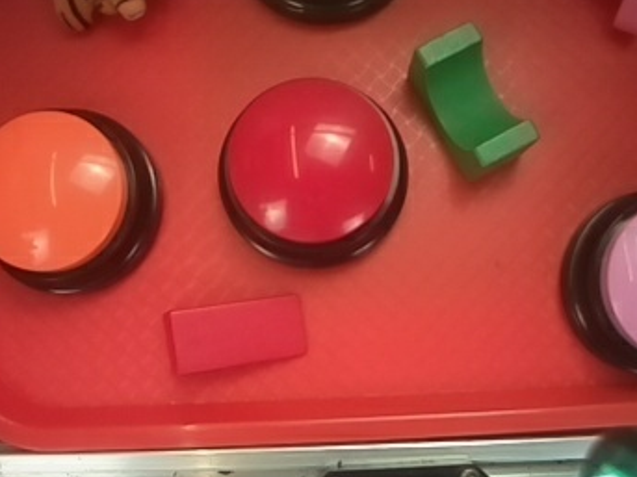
1. distance from camera to the point at (624, 4)?
Roughly 28.7 centimeters.
2. What is the distance between the camera and the point at (311, 279)?
About 29.7 centimeters from the camera.
3. What's the depth to the point at (78, 154)?
It's about 28.2 centimeters away.
4. Guess how far the point at (140, 373) is from the lens.
29.5 centimeters from the camera.
